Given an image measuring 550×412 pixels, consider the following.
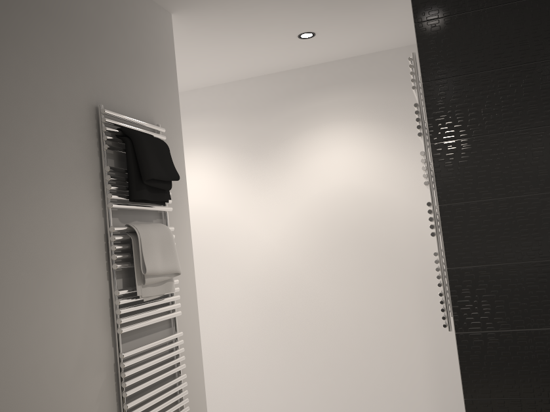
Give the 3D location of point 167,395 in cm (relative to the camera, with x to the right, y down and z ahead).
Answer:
(-44, 77, 237)

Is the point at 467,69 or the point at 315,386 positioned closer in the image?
the point at 467,69

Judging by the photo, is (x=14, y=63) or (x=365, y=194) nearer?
(x=14, y=63)

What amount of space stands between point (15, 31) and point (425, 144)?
69.7 inches

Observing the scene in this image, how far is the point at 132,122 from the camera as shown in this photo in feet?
7.77

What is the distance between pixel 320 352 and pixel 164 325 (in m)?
1.71

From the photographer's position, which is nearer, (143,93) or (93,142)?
(93,142)

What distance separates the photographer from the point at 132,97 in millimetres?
2469

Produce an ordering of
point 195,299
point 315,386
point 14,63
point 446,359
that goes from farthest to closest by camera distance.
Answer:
point 315,386 → point 446,359 → point 195,299 → point 14,63

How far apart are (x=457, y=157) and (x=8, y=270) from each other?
186cm

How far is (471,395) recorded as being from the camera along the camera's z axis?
99.7 inches

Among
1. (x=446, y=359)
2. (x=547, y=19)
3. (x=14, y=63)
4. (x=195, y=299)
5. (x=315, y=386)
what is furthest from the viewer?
(x=315, y=386)

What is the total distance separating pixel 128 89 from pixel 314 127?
1.82 m

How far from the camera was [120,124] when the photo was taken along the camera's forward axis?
7.45 feet

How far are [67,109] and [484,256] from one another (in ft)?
5.91

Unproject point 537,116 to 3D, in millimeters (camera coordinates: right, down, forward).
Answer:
(1116, -379, 2485)

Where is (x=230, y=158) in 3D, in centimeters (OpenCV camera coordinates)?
(-32, -35, 421)

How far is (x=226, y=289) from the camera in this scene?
4181mm

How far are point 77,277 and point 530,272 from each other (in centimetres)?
182

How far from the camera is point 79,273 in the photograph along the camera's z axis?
2.00 meters

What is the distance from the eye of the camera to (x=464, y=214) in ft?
8.41

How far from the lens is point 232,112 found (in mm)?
4215

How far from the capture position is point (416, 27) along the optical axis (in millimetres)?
2655
